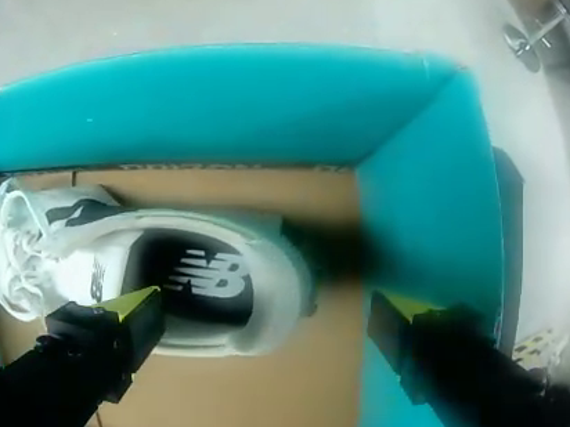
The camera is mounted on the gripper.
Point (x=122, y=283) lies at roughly 119 millimeters from the camera.
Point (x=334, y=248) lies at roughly 227 millimeters from the camera.
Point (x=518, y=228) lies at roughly 253 millimeters from the camera.
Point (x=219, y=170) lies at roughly 223 millimeters from the camera.
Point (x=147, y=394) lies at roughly 204 millimeters from the camera.
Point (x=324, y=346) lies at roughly 220 millimeters from the camera.
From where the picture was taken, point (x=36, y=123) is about 109 millimeters away.
